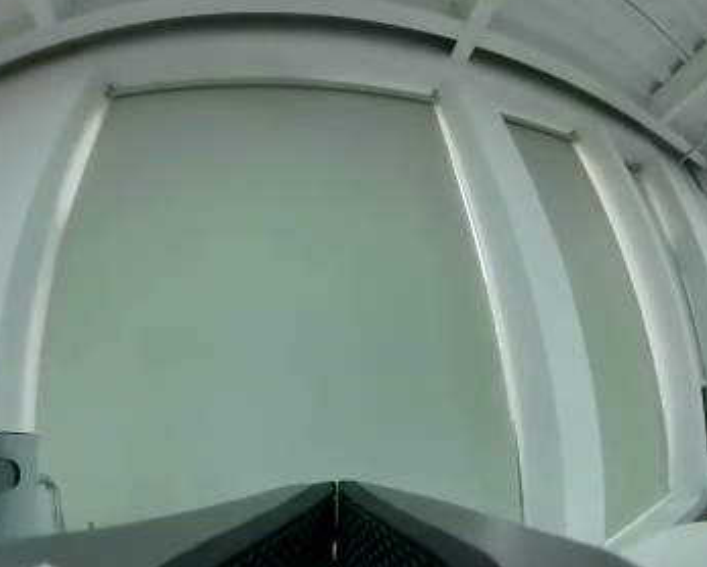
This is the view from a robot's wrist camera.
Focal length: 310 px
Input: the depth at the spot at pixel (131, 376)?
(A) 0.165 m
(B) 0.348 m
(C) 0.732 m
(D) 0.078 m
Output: C
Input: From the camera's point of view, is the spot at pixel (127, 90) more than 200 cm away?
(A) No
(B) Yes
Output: A
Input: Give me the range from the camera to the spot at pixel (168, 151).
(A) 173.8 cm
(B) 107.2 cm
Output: B
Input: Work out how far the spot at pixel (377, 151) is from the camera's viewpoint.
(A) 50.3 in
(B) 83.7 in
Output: A
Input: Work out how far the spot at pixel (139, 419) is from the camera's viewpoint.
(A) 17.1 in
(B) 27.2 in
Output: B
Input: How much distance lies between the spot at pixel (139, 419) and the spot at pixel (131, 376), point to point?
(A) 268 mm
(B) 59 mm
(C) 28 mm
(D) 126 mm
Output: D
